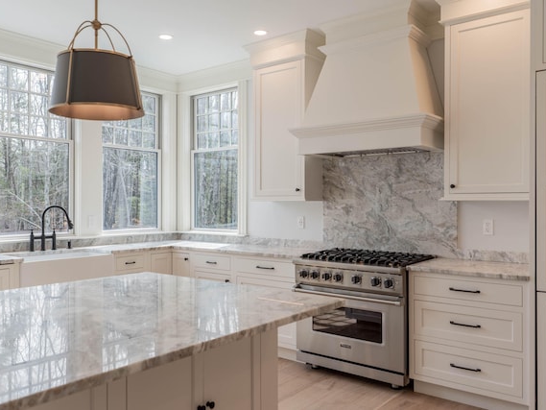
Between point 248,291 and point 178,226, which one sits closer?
point 248,291

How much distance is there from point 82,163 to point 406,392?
3.51 m

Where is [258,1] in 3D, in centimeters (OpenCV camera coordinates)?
(-10, -146, 345)

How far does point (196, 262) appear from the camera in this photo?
4.63 m

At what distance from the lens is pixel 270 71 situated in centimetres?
432

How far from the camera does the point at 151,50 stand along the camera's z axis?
4.57 m

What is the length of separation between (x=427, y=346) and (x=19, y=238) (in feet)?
11.5

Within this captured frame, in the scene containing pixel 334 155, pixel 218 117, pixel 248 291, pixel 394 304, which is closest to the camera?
pixel 248 291

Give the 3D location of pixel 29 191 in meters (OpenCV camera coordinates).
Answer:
(-2.23, -0.12, 4.37)

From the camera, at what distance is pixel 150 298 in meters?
2.01

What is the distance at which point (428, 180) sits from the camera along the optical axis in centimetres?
376

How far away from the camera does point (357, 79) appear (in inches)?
146

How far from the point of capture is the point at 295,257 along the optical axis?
12.5 feet

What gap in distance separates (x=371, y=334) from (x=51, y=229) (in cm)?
307

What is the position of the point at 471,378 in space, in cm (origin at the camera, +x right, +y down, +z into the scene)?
(127, 111, 309)

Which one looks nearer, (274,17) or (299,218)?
(274,17)

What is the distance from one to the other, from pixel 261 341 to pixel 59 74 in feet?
4.30

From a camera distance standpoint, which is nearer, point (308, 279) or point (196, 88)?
point (308, 279)

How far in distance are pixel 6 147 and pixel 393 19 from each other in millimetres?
3422

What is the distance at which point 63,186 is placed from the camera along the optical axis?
183 inches

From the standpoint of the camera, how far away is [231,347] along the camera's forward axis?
1.80 m

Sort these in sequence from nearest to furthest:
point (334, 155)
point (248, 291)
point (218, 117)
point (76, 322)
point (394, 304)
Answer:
point (76, 322), point (248, 291), point (394, 304), point (334, 155), point (218, 117)

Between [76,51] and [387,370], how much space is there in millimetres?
2806
